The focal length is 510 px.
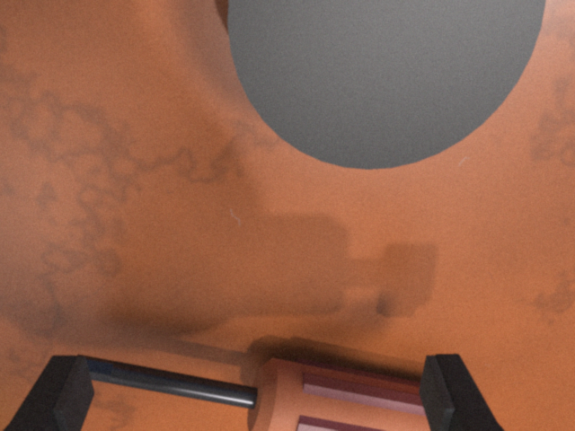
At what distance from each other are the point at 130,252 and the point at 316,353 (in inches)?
2.41

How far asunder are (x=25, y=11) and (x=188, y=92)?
0.115 ft

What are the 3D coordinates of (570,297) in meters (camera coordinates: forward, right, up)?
(0.144, 0.078, -0.023)

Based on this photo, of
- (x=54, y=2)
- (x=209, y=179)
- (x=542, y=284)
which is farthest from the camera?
(x=542, y=284)

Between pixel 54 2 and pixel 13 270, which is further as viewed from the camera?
pixel 13 270

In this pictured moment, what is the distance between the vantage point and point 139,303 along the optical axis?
0.455ft

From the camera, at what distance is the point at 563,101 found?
116 millimetres

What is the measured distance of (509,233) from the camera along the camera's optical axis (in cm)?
13.3

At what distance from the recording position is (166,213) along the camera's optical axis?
125mm

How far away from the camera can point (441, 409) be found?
10.9 centimetres

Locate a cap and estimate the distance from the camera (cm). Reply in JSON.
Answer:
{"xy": [379, 72], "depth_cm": 8.0}

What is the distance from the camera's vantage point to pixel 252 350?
14.9cm

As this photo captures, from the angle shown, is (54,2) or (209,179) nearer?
(54,2)

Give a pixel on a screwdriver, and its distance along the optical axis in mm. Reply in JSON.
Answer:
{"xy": [288, 395], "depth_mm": 133}

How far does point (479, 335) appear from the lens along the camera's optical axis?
15.0 cm

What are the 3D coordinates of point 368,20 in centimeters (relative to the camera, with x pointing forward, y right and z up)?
(7.6, 1.2, 2.9)

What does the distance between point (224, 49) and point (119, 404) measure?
0.372 ft

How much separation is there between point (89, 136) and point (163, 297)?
0.157 feet

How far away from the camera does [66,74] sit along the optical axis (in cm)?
10.8
